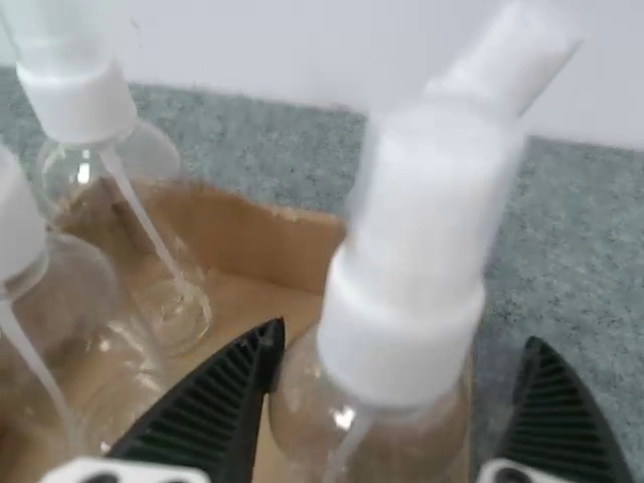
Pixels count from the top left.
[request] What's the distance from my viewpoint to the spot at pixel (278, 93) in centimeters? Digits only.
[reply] 32.0
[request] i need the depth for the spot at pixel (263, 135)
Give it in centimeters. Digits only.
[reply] 29.9
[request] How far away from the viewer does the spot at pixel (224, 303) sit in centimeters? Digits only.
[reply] 22.1
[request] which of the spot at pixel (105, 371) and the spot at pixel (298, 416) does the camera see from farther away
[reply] spot at pixel (105, 371)
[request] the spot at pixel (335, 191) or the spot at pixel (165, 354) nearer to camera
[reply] spot at pixel (165, 354)
